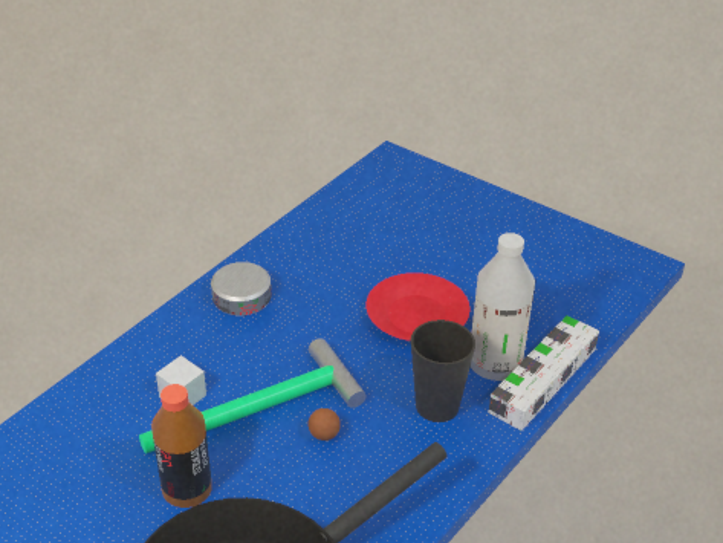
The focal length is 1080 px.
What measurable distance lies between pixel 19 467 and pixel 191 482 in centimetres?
23.5

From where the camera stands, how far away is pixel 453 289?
5.064 feet

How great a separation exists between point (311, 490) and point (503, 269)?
35.2 centimetres

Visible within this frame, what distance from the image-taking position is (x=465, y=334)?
134.2 centimetres

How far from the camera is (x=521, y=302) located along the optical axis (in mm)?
1351

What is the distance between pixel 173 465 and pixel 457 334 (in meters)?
0.386

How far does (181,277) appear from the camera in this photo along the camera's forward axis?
280.8 centimetres

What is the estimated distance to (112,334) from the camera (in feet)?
8.655

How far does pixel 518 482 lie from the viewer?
232.2 centimetres

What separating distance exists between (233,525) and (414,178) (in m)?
0.747

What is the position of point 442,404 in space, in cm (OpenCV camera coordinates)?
(9.9, 16.3, 134.8)

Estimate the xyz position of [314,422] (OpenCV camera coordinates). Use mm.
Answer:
(-58, 185, 1325)

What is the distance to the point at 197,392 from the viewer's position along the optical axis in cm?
138.1

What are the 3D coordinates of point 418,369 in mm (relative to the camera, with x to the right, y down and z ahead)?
(68, 118, 1323)

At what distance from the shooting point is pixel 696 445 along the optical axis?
7.919 feet

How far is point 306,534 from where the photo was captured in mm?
1202
